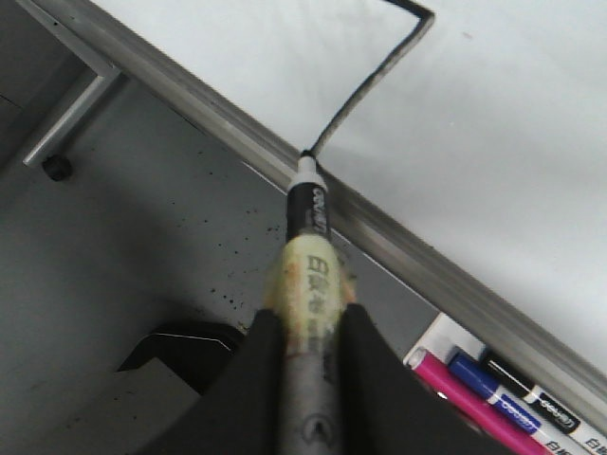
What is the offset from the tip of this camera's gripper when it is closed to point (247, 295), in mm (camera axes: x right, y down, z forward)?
(-138, 145, 941)

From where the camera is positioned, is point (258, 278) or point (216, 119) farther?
point (258, 278)

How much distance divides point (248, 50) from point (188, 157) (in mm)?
1027

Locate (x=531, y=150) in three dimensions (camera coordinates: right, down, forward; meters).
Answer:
(0.065, -0.019, 0.135)

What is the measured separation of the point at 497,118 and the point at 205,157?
3.519 ft

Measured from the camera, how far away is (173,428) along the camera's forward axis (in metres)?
0.068

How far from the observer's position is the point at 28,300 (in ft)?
3.710

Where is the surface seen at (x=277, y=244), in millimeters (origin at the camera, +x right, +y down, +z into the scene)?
(-69, 62, 1075)

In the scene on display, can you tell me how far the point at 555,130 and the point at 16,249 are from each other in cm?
130.8

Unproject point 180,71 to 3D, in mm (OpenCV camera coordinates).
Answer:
(-55, -64, 205)

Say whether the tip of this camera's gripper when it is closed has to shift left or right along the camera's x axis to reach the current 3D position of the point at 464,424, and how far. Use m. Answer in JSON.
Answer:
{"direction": "right", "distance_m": 0.022}

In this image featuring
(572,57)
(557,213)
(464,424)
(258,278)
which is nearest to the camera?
(464,424)

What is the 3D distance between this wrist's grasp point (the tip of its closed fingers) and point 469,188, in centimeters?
7.5

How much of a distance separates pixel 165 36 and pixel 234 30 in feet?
0.134

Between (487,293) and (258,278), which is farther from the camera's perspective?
(258,278)

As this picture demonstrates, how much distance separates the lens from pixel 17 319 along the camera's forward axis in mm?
1123

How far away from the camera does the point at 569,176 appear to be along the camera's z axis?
0.132 m

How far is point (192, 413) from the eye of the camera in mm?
71

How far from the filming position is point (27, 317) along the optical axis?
3.683ft

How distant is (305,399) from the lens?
0.317 feet

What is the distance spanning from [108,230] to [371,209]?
1097 mm

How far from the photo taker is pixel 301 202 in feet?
0.505

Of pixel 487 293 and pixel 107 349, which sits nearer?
pixel 487 293

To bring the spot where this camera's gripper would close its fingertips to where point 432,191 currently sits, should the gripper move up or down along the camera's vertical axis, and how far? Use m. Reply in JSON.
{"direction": "up", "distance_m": 0.041}

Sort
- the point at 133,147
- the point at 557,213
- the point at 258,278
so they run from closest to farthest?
the point at 557,213 < the point at 258,278 < the point at 133,147

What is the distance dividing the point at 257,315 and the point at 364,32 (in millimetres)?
94

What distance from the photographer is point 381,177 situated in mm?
171
